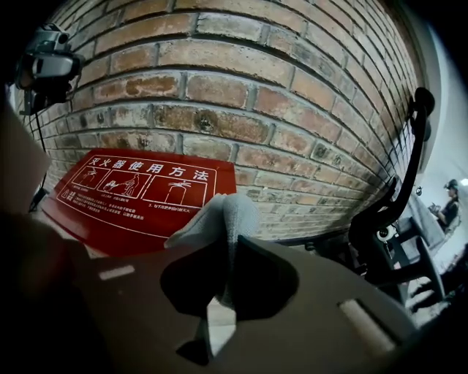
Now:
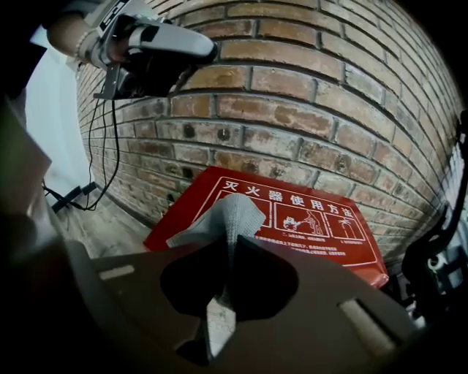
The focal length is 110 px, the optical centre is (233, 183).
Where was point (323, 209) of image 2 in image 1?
[159, 172]
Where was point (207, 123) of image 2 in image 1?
[90, 112]
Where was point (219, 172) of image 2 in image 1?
[95, 151]
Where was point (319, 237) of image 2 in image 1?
[125, 197]
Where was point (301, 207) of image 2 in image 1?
[133, 171]
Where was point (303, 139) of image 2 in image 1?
[153, 104]
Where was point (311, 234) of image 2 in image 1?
[119, 195]
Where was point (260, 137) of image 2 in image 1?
[120, 113]
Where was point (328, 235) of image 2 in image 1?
[137, 196]
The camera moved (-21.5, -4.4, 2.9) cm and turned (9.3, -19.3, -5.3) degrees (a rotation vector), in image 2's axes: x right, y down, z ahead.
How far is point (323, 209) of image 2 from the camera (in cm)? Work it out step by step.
Match in image 1: (159, 172)
Lens distortion: too large to triangulate
Depth ≈ 15.9 cm
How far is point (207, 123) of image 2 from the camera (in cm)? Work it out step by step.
Match in image 1: (90, 112)
Lens distortion: too large to triangulate
Depth ≈ 22.2 cm
